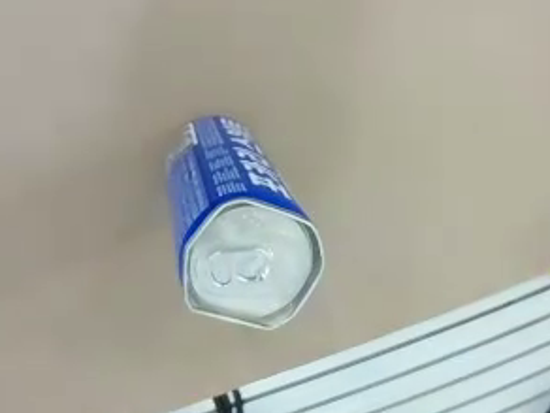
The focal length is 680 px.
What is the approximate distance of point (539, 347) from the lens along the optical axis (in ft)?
1.898

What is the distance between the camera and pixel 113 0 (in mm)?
320

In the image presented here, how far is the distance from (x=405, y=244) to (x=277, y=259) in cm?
16.9

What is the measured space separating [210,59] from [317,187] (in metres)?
0.091

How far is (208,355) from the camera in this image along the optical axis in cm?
39.8

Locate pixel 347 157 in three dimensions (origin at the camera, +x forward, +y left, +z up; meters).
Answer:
(0.369, -0.040, 0.027)

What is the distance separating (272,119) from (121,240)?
0.105 meters

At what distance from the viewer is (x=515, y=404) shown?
0.596 meters

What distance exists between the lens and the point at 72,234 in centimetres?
35.8

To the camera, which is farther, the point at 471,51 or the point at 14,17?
the point at 471,51

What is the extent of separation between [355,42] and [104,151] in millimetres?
142

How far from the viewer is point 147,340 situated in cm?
38.8

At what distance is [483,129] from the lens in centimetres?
37.6

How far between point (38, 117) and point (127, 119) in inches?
1.81

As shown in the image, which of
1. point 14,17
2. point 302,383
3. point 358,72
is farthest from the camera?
point 302,383

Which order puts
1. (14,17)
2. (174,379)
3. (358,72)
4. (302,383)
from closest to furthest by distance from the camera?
1. (14,17)
2. (358,72)
3. (174,379)
4. (302,383)

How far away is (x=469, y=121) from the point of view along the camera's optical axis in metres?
0.374

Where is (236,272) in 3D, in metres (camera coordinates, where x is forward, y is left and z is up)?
(0.242, 0.014, -0.023)

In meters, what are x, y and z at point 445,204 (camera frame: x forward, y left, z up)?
(0.390, -0.100, 0.003)

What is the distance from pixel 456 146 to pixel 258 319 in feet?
0.606

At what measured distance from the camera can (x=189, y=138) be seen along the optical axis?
1.095 feet

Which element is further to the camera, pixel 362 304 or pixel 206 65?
pixel 362 304

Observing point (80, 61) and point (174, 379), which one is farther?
point (174, 379)
